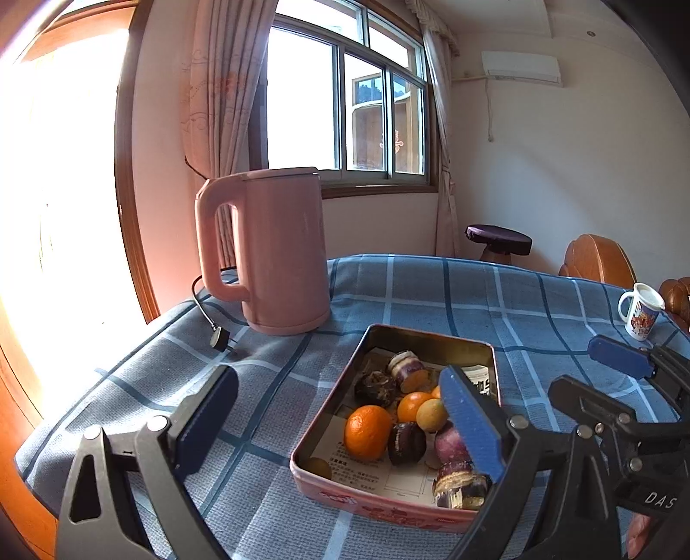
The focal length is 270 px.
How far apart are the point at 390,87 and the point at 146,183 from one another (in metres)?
1.727

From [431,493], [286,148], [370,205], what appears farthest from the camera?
[370,205]

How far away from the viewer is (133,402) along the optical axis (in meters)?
0.207

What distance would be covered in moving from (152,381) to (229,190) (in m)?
0.246

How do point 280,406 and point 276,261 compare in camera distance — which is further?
point 276,261

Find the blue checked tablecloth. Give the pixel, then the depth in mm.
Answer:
(431, 293), 440 mm

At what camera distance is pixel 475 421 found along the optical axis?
0.076 m

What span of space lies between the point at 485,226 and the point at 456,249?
413 mm

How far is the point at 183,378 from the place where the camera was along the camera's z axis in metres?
0.266

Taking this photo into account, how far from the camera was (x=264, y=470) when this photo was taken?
18.0 centimetres

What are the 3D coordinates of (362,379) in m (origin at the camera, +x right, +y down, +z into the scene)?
(0.025, 0.085, 0.254)

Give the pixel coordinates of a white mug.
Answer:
(640, 312)

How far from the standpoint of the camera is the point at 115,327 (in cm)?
76.9

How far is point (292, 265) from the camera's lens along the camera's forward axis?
34.4 centimetres

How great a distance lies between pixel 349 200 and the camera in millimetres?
1440

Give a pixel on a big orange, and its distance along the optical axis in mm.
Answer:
(368, 432), 176 mm

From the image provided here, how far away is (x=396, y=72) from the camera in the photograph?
1448 mm

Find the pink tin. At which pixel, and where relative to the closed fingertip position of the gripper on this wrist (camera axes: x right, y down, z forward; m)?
(380, 506), offset (0.028, 0.101, -0.003)

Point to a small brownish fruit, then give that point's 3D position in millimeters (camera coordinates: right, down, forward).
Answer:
[318, 466], at (-14, 129, 167)

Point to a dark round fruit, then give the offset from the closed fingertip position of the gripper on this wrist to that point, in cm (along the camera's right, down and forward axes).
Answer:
(406,443), offset (5.3, 7.8, 4.3)

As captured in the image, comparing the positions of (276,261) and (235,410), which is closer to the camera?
(235,410)

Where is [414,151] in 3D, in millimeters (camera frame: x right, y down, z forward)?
(676, -1264, 2007)

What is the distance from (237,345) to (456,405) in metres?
0.318
